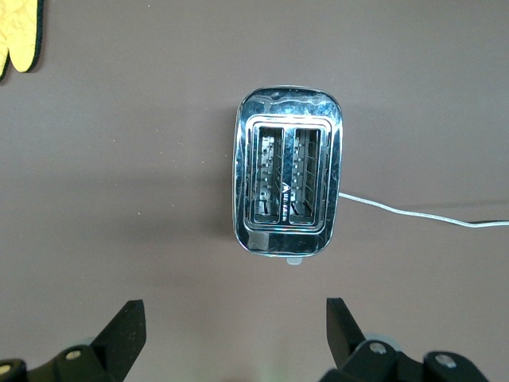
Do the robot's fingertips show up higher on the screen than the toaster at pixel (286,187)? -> no
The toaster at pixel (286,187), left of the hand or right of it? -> right
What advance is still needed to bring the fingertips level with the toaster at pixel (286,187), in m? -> around 0.286 metres
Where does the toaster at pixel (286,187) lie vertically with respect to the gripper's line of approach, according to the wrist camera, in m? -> up by 0.034 metres
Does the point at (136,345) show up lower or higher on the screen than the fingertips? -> lower
